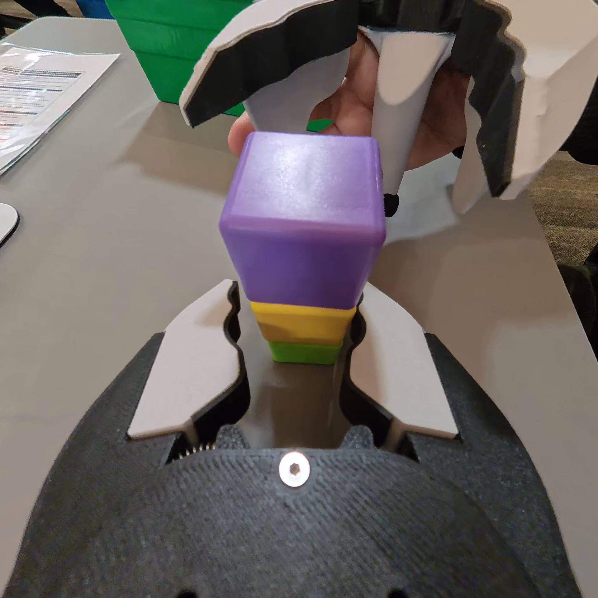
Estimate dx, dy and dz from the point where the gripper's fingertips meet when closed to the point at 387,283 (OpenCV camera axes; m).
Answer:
(0.072, -0.003, 0.055)

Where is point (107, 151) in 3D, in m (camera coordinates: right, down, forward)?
(-0.212, -0.164, 0.278)

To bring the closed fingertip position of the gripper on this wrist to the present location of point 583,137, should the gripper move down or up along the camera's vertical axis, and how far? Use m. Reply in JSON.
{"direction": "up", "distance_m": 0.127}

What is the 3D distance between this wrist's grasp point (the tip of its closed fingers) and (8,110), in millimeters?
460

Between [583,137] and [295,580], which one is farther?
[583,137]

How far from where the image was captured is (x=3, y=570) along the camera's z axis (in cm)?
12.3

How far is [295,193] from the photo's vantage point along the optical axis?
0.211ft

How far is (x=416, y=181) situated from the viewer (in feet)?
0.842

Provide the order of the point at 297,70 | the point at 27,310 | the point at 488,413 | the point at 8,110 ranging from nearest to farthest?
the point at 488,413 < the point at 297,70 < the point at 27,310 < the point at 8,110

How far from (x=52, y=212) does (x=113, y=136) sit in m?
0.123

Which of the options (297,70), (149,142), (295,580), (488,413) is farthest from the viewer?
(149,142)

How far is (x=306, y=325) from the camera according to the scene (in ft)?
0.349

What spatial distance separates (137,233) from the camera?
223 millimetres

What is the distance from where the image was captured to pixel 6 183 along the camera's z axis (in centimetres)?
25.4

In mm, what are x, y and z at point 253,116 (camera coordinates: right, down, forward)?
(-20, -81, 111)

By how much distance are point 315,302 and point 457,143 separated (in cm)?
15.4

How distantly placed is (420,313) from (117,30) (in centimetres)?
66.7

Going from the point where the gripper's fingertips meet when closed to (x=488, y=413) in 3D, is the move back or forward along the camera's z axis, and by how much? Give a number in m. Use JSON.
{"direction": "back", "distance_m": 0.080}

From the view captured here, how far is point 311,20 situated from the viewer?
0.303ft

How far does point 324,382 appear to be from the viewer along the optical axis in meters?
0.165

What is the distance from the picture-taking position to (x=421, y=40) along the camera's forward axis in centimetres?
10.4

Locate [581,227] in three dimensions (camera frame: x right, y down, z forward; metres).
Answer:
(1.296, -0.327, 1.152)

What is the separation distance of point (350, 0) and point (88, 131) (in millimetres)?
347

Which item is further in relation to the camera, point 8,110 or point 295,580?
point 8,110

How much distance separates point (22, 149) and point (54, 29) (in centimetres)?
36.4

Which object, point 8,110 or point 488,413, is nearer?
point 488,413

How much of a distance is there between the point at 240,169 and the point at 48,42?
0.648 metres
